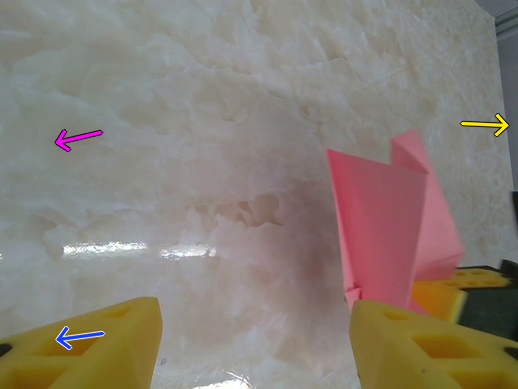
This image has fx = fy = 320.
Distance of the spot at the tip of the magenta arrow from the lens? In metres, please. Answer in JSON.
{"value_m": 0.183}
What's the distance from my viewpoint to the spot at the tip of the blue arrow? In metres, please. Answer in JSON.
{"value_m": 0.069}
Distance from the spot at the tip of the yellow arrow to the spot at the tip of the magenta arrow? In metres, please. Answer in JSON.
{"value_m": 0.746}
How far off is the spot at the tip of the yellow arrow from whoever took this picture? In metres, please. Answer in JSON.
{"value_m": 0.609}
